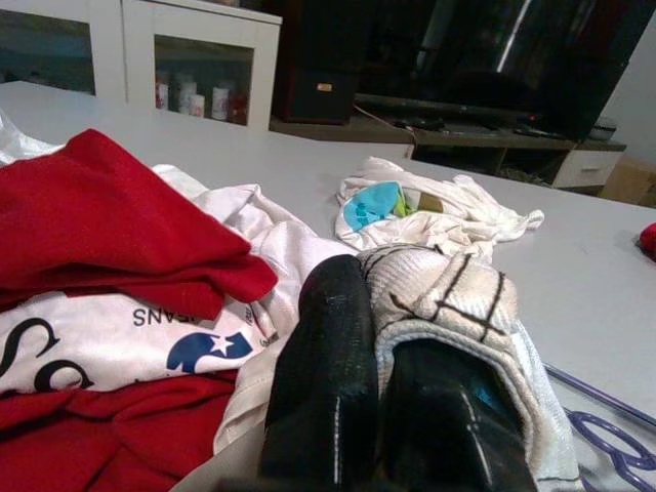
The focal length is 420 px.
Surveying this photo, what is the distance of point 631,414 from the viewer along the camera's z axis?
1.029 feet

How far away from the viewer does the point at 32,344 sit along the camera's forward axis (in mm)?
200

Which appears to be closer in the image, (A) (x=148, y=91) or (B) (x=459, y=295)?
(B) (x=459, y=295)

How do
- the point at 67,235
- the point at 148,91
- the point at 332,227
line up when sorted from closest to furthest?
1. the point at 67,235
2. the point at 332,227
3. the point at 148,91

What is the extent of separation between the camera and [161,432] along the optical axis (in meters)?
0.205

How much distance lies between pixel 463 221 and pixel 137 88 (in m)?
0.902

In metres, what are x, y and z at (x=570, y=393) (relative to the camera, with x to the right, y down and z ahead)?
(0.184, 0.113, 0.323)

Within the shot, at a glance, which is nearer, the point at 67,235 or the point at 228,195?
the point at 67,235

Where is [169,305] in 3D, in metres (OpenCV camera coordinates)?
(-0.086, 0.031, 0.221)

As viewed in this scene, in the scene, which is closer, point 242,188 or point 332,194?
point 242,188

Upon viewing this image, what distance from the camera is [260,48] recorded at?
110.6 centimetres

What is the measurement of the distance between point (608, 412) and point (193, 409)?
11.69 inches

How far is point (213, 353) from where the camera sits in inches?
9.08

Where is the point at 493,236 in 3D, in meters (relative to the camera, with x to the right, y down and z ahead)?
(0.198, -0.014, 0.514)

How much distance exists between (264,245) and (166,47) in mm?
951

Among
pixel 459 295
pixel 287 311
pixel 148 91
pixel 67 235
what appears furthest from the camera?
pixel 148 91

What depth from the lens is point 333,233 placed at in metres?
0.490

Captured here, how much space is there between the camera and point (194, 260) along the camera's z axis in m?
0.218

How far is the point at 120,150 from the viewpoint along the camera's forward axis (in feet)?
0.770

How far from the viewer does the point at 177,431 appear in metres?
0.209

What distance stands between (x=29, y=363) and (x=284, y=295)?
0.459 feet
